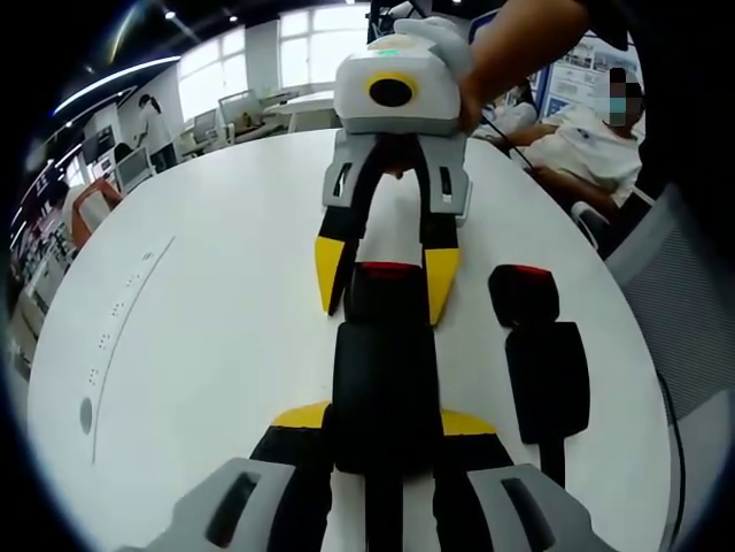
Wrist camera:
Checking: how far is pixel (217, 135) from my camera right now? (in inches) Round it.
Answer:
The depth is 71 in.
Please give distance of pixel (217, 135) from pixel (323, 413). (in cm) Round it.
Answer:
Roughly 309 cm in a straight line.
